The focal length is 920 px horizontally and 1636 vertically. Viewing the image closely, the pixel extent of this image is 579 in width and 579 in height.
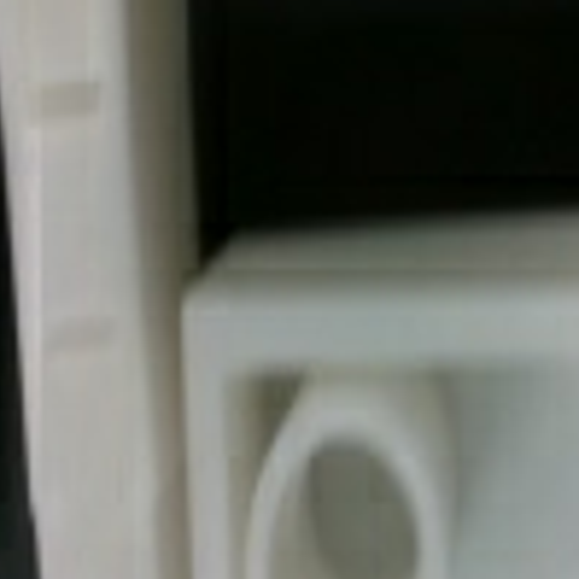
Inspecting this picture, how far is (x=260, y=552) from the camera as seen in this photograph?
5.95 inches

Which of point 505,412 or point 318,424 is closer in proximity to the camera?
point 318,424

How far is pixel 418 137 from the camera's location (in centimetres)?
16.7

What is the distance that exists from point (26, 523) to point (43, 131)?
0.062 m

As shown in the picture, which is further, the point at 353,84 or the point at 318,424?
the point at 353,84

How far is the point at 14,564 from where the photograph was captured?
0.196 m

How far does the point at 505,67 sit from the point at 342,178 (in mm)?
32

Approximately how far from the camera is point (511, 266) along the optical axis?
0.148m

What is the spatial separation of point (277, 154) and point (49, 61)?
0.142 ft

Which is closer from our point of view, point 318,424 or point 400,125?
point 318,424

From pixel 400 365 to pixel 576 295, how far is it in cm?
2.8

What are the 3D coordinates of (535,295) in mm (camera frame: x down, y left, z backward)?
(1, -38, -139)

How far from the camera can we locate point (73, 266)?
0.500ft

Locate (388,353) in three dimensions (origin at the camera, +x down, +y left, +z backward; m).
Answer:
(0.006, -0.016, -0.144)

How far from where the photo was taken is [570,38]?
6.27 inches

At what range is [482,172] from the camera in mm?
165

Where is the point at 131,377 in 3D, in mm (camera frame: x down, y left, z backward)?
(8, 25, -153)

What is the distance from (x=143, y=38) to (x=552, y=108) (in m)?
0.071

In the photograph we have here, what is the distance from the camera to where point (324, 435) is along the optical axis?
5.77 inches

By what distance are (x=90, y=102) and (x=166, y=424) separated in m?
0.032

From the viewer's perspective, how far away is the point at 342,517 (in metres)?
0.169
